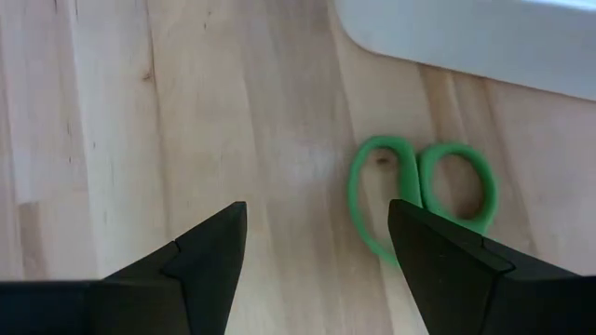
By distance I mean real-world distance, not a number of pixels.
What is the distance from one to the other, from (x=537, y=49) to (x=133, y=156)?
7.07 inches

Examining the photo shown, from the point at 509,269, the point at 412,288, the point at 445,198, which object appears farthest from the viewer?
the point at 445,198

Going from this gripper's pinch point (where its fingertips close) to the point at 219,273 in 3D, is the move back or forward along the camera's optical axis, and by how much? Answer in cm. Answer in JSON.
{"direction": "back", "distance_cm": 3.2}

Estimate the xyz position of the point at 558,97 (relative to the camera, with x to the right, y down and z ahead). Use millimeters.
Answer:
(103, -27, 118)

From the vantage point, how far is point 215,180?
0.467 ft

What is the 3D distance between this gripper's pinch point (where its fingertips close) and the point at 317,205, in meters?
0.024

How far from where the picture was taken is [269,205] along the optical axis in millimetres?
137

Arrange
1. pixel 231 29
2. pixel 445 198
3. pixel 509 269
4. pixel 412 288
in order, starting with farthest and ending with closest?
pixel 231 29
pixel 445 198
pixel 412 288
pixel 509 269

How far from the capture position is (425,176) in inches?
4.74

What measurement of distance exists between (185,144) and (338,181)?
75mm

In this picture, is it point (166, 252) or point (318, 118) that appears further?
point (318, 118)

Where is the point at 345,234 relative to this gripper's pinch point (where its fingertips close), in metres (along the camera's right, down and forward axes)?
(0.010, 0.011, 0.020)

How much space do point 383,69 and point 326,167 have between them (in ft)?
0.161

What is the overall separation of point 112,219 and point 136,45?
0.293ft

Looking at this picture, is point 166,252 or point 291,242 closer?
point 166,252

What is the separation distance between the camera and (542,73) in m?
0.113

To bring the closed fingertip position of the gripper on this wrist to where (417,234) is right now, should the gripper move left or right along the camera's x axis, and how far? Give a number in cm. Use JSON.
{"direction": "right", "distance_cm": 2.7}

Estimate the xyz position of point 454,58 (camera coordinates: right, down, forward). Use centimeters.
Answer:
(6.3, -4.2, 11.9)

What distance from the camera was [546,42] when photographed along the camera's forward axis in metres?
0.111

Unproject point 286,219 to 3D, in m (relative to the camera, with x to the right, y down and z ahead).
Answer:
(-0.004, 0.024, 0.135)

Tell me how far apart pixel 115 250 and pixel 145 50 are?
0.102 metres

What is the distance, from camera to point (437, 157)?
121 mm

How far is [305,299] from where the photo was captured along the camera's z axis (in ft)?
0.429

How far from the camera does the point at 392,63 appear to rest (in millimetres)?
130

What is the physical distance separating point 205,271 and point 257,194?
0.070 m

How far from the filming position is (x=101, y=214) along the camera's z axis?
0.152 meters

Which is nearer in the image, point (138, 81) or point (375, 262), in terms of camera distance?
point (375, 262)
